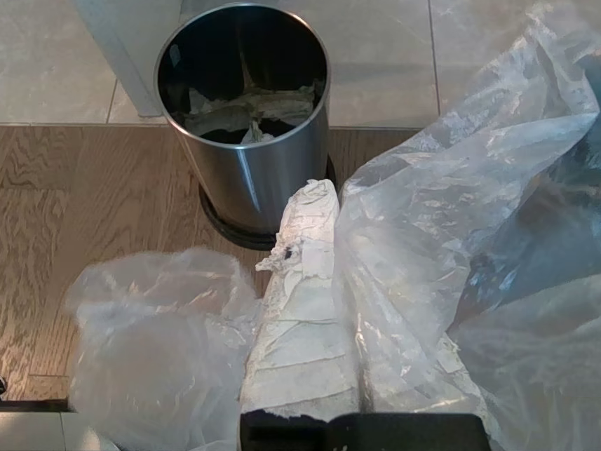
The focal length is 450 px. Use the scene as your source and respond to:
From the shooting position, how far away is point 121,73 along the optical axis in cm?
72.4

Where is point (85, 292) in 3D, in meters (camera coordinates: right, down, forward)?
(-0.341, 0.107, 0.717)

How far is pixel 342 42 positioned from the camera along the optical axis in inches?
35.35

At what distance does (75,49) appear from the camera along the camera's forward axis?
907mm

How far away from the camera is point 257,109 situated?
705mm

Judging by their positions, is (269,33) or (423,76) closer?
(269,33)

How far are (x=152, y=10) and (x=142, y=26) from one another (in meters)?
0.06

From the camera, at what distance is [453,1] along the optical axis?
933 mm

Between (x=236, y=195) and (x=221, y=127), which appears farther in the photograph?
(x=221, y=127)

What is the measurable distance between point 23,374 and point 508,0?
1121mm

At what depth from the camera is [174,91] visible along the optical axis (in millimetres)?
546

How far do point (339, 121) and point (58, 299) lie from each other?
1.847 ft

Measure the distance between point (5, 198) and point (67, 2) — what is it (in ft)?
1.47

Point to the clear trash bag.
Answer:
(477, 238)

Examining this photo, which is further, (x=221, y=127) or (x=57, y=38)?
(x=57, y=38)

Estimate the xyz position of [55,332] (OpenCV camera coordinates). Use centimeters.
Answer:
(-38.3, 16.7, 70.3)

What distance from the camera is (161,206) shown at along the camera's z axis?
77.6cm

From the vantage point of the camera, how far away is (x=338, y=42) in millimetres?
897
